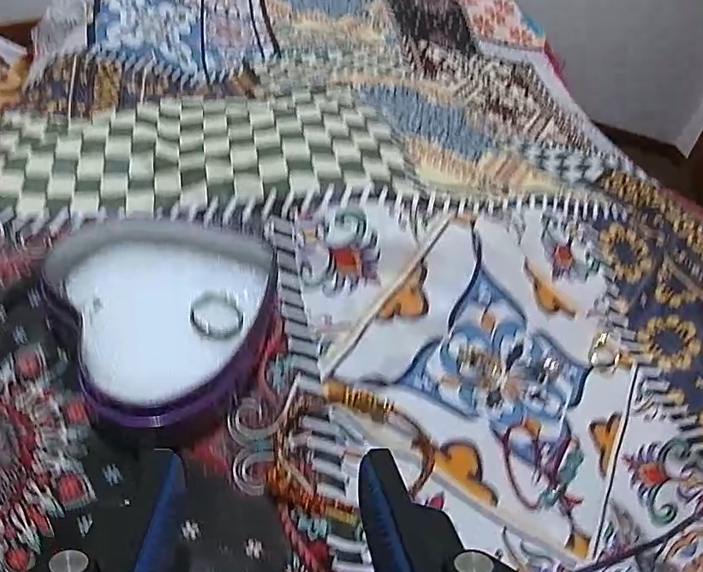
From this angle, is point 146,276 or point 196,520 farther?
point 146,276

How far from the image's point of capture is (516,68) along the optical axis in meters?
0.712

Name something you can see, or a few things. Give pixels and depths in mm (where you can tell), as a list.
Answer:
- silver ring (218, 314)
- purple heart-shaped box (158, 329): 191 mm
- patchwork bedspread (443, 141): 368 mm

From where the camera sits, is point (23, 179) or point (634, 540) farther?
point (23, 179)

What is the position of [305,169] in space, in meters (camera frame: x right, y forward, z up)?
(-0.024, 0.280, 0.063)

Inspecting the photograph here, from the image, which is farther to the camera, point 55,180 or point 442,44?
point 442,44

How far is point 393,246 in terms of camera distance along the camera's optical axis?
26.5 centimetres

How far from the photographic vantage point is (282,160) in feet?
0.931

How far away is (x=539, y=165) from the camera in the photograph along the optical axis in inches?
18.26

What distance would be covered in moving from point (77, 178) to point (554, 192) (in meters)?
0.296

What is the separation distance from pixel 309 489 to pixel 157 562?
0.108 m

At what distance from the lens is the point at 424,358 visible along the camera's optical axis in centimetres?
24.4

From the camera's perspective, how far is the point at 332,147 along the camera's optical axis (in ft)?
0.982

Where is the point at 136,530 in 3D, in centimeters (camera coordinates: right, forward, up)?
(-3.7, 7.9, -4.3)

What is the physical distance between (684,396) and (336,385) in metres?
0.199

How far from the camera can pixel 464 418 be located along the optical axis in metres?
0.222

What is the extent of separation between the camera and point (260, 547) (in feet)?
0.520
